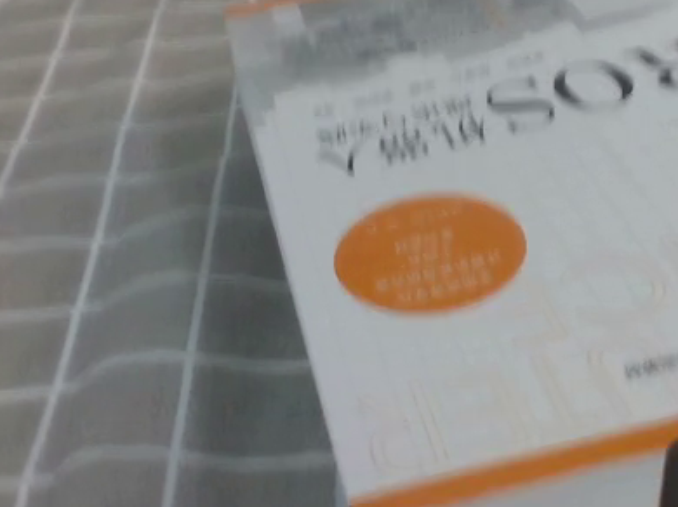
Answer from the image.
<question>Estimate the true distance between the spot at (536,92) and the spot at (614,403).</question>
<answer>13.4 centimeters</answer>
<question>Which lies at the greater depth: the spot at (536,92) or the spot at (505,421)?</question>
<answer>The spot at (536,92)</answer>
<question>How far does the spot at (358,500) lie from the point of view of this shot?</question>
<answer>22.4 centimeters</answer>
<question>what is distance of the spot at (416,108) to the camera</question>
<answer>34.2 centimeters</answer>
